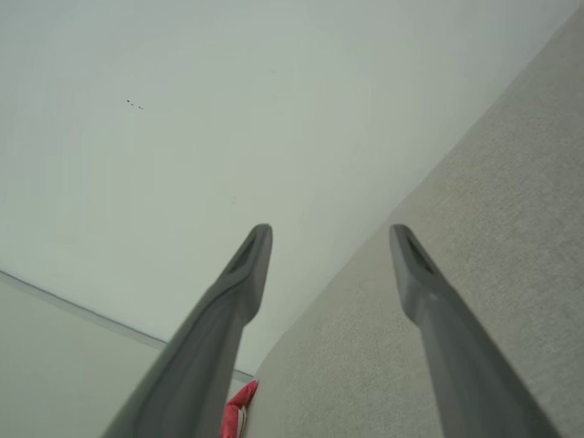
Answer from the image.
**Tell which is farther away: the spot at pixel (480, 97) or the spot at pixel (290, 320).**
The spot at pixel (290, 320).

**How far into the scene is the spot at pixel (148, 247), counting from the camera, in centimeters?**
About 86.3 centimeters.

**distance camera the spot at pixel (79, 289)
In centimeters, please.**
About 104.8 centimeters.

